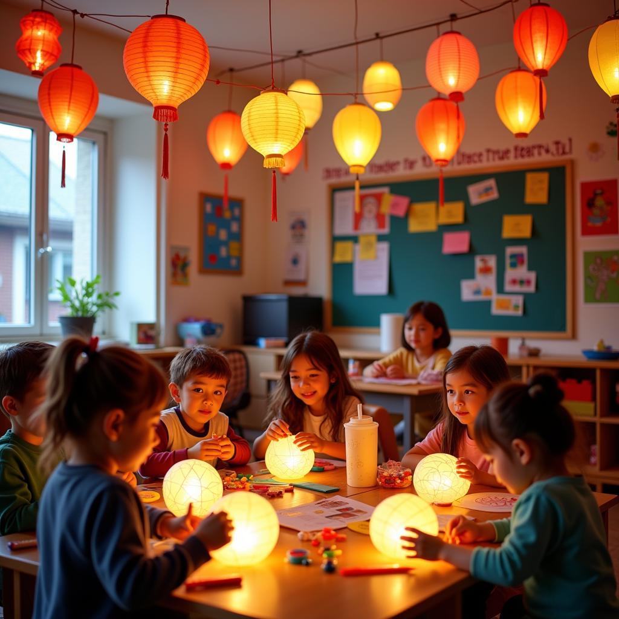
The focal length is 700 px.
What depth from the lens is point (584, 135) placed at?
14.7ft

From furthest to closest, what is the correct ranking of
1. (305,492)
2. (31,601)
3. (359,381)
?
(359,381) > (305,492) > (31,601)

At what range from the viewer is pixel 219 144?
13.9 ft

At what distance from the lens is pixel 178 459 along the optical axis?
2.02 m

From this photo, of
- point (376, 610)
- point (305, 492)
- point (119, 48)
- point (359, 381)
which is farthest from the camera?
point (119, 48)

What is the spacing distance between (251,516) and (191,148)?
14.2 feet

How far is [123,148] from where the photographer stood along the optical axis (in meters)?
5.10

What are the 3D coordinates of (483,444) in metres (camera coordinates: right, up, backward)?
(0.34, -0.27, -1.37)

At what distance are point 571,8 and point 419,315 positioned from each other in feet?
6.67

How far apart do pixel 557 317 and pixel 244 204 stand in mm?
2605

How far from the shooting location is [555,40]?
2873 millimetres

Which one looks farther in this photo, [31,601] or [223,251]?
[223,251]

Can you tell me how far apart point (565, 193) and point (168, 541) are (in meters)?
3.89

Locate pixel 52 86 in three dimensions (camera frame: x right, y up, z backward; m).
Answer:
(-1.08, 0.94, -2.95)

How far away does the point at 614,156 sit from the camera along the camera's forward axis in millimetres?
4387

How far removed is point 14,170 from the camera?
179 inches

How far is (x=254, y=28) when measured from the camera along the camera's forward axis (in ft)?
14.8

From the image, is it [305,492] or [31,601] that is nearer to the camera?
[31,601]

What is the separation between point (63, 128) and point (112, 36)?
6.27 feet

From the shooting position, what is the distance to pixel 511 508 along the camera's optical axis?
1.68 metres

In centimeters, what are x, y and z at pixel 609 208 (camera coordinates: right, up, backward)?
(187, 63, -437)

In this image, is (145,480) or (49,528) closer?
(49,528)

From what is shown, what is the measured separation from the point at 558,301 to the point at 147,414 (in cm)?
382
